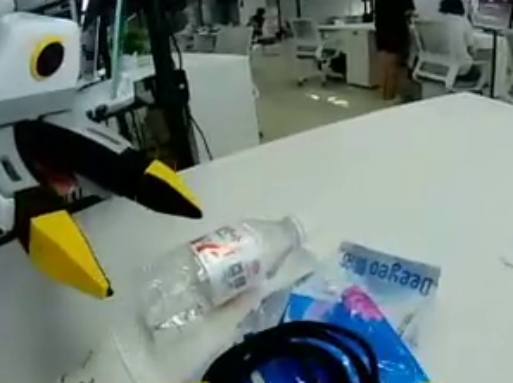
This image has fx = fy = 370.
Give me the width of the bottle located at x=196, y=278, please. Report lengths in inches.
Maybe 2.3 in.
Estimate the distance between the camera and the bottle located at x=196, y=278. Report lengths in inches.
11.2 in or so.
